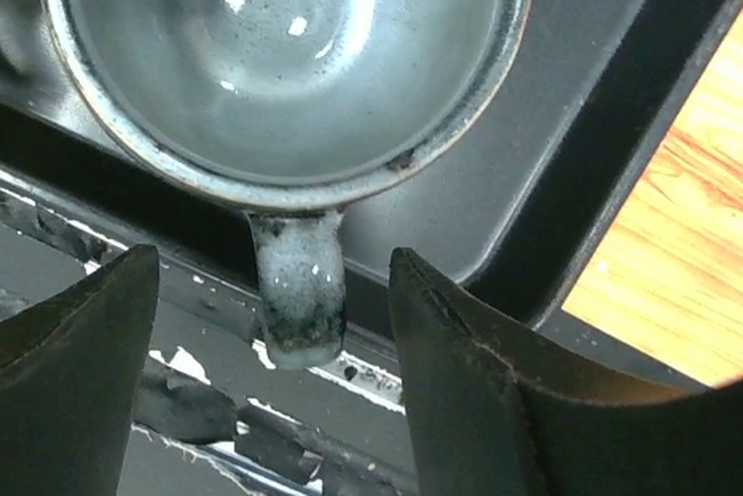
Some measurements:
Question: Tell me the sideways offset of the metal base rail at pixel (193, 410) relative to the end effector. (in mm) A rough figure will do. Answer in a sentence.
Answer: Lining my fingers up with the metal base rail at pixel (193, 410) takes a sideways move of 29 millimeters left.

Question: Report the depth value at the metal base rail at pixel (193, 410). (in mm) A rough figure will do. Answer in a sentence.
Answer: The camera is separated from the metal base rail at pixel (193, 410) by 207 millimeters.

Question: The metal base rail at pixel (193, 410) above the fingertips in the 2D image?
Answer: No.

